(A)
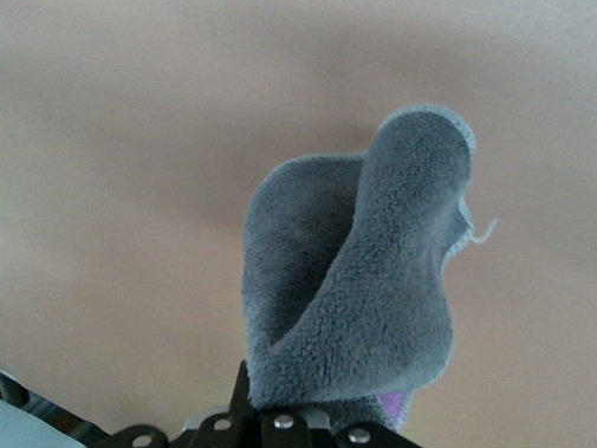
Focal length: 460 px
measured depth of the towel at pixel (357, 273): 151 mm.
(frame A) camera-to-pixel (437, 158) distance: 178 mm.
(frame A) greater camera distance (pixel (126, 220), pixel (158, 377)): Pixel (158, 377).
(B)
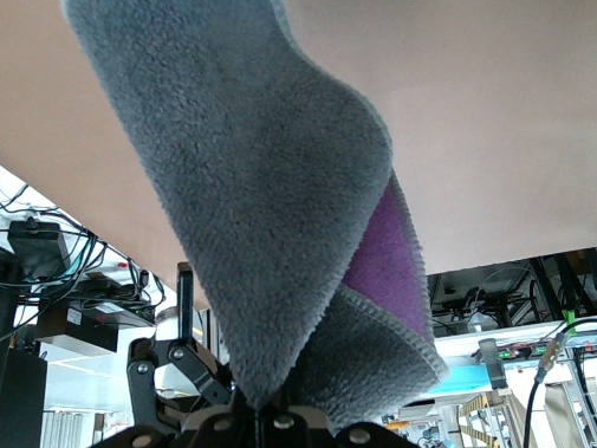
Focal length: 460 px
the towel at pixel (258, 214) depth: 164 mm.
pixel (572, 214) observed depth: 971 mm.
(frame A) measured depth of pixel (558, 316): 457 mm.
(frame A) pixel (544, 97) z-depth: 383 mm.
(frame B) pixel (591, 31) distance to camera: 527 mm.
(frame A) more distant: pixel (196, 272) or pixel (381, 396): Pixel (196, 272).
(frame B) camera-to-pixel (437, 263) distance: 1138 mm.
